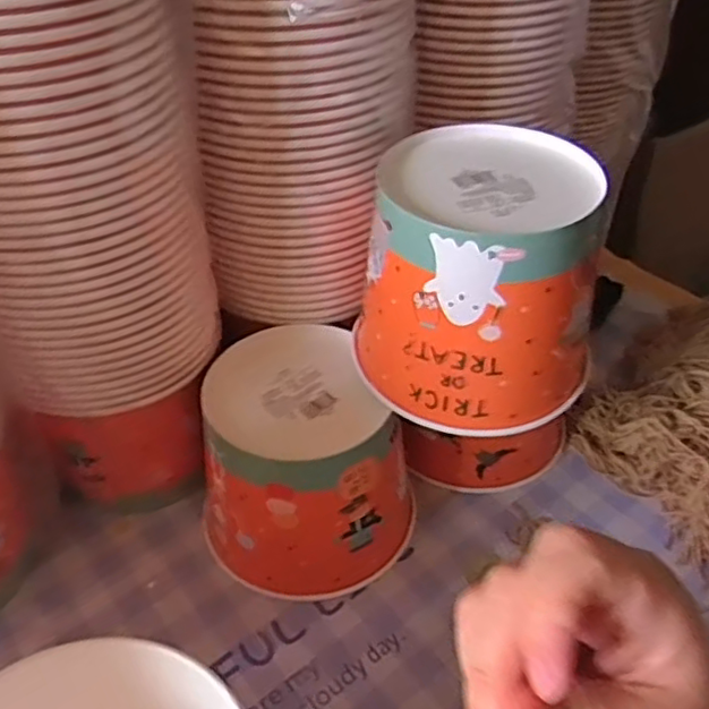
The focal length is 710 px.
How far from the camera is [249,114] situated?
0.42 meters

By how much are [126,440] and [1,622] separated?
15.5 centimetres

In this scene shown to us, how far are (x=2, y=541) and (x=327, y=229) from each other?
0.31m

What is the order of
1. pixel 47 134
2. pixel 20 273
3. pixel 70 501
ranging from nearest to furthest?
1. pixel 47 134
2. pixel 20 273
3. pixel 70 501

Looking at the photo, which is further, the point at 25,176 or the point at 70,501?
the point at 70,501

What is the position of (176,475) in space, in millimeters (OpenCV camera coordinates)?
(-134, 91, 534)

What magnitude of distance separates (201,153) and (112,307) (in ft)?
0.37

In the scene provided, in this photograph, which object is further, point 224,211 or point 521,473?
point 521,473

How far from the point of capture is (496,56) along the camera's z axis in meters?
0.49

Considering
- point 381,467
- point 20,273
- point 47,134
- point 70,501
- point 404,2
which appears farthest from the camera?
point 70,501

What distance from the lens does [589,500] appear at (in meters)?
0.59

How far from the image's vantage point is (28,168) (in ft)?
1.12

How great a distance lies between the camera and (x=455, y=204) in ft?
1.34

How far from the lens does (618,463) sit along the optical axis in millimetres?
590

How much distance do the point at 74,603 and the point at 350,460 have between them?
235mm

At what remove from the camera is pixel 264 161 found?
1.441 ft

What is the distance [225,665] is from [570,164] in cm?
39.3

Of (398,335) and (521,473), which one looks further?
(521,473)

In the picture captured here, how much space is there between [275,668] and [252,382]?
0.629 feet

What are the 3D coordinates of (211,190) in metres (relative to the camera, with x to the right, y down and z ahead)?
(-0.094, -0.107, 0.465)

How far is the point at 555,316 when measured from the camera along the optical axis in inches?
15.87

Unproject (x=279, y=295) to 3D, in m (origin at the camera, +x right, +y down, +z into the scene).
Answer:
(-0.054, -0.043, 0.511)

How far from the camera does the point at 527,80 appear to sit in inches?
20.03
